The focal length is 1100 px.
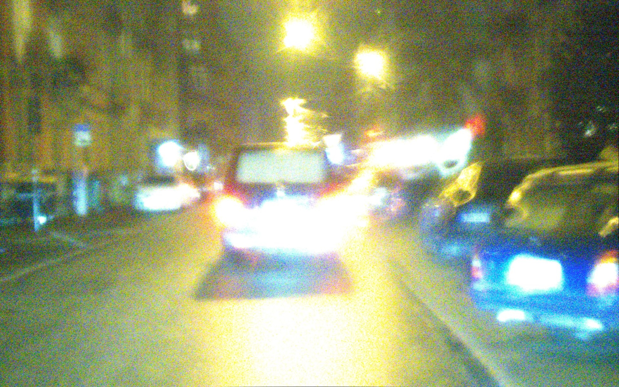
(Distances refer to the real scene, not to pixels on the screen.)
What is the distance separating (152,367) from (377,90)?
5711 cm

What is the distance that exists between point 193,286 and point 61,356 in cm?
561

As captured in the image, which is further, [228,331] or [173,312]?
[173,312]

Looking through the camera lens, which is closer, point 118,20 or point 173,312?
point 173,312

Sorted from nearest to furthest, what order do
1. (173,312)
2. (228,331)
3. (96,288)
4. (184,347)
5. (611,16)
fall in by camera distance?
(184,347)
(228,331)
(173,312)
(96,288)
(611,16)

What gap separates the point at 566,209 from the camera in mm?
8489

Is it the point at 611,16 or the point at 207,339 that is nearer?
the point at 207,339

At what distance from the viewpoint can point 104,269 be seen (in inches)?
657

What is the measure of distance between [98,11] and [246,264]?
23412 mm

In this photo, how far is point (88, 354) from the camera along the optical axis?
900 cm

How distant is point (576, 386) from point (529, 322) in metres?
1.18

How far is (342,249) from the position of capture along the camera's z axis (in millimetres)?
16867

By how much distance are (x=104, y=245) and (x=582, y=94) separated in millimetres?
16671

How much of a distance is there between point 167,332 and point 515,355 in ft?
10.8

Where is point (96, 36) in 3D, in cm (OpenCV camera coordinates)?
(-840, -606, 4408)

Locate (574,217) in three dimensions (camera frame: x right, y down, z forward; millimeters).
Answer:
(2063, 211, 8548)

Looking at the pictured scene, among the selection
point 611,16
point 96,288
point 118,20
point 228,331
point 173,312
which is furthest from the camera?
point 118,20

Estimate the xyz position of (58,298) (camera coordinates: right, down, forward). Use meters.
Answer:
(-2.85, 1.24, 12.67)

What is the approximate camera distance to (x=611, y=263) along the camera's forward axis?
26.6 ft

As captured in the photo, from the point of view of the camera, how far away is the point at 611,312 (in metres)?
8.09

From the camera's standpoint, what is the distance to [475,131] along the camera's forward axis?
58541mm

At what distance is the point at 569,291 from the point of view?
333 inches

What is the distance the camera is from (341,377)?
323 inches
